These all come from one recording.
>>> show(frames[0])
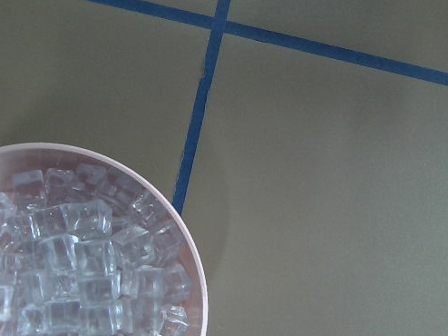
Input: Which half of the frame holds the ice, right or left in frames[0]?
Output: Left
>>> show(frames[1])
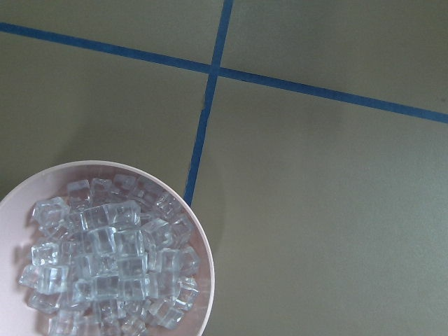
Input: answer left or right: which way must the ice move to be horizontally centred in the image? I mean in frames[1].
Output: Right
